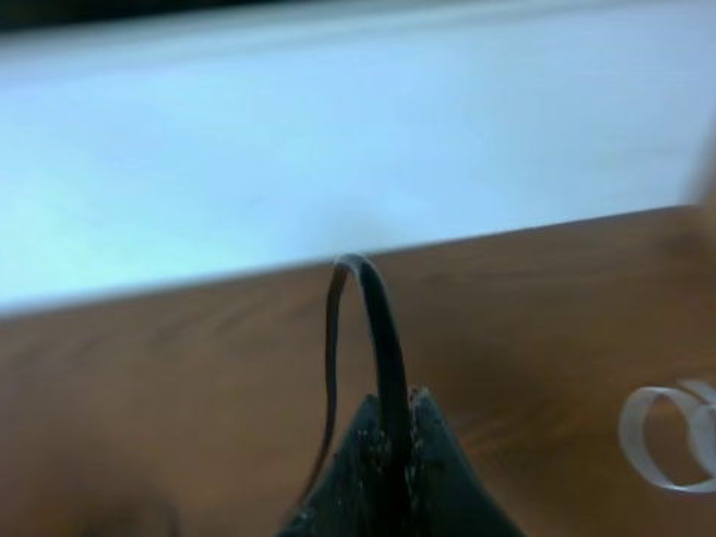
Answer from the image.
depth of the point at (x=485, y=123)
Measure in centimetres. 63.9 centimeters
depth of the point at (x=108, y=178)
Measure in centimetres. 67.9 centimeters
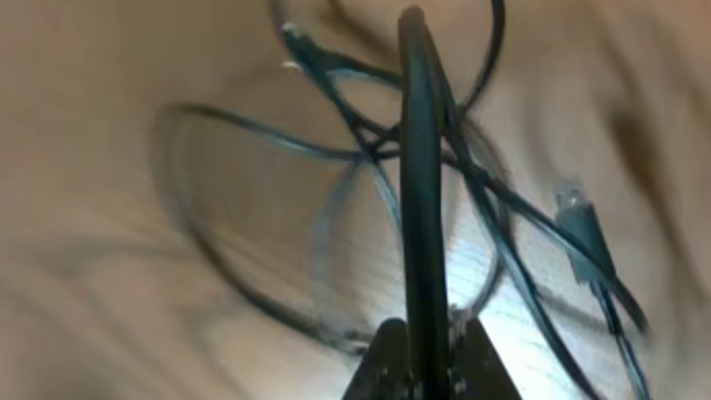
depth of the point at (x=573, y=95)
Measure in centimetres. 29.6 centimeters
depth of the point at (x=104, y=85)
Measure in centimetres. 39.3 centimeters
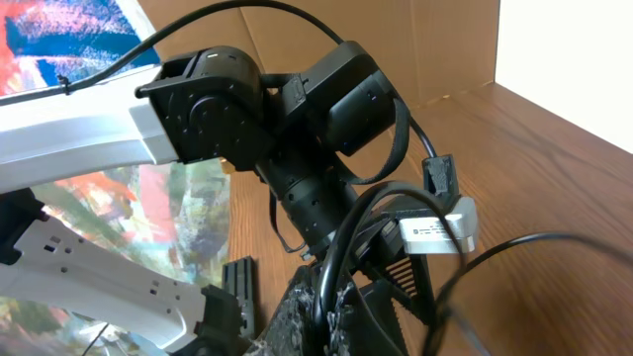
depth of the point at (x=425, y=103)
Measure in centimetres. 91.0 centimeters
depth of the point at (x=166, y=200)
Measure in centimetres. 92.2 centimeters
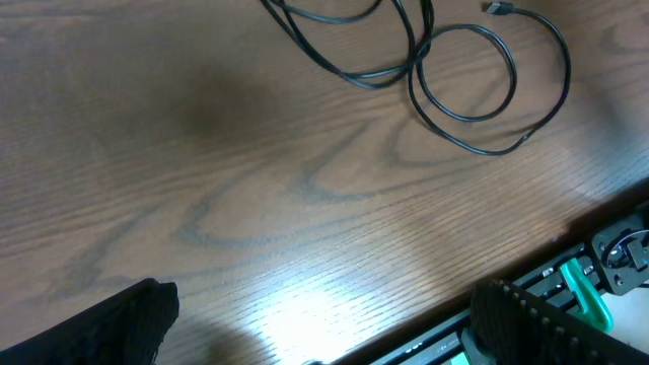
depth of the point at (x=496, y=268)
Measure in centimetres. 34.7 centimeters
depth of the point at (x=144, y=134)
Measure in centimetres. 29.6 centimeters
